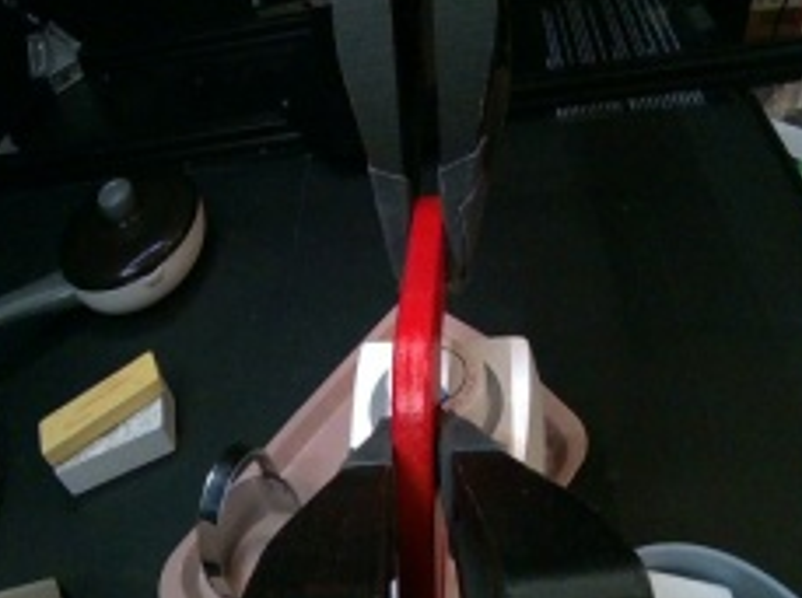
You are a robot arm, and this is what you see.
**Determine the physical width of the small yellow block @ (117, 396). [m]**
0.021 meters wide.

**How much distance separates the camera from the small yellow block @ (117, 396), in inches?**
Somewhere near 12.1 inches.

